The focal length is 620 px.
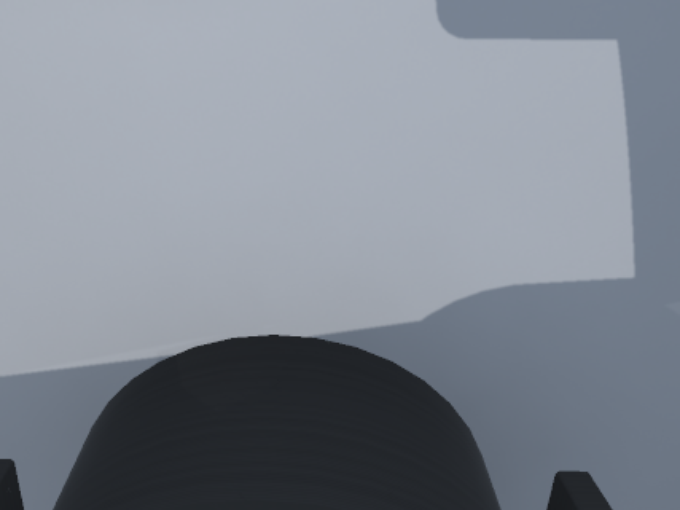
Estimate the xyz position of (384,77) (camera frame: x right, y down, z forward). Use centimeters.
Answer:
(0.8, -3.2, 11.5)

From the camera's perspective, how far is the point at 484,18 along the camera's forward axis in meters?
0.112

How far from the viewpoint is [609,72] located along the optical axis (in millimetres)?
117

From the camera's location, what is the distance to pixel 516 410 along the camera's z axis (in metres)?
0.148

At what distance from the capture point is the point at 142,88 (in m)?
0.113

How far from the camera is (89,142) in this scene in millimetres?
117

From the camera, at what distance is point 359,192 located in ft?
0.406

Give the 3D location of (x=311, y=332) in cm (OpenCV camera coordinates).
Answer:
(-0.7, 1.7, 13.7)

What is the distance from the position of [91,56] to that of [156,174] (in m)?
0.024

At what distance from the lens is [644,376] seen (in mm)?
145

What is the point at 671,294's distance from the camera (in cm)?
13.7

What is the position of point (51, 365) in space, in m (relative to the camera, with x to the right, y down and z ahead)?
(-0.068, 0.026, 0.138)

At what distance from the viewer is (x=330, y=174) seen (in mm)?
122
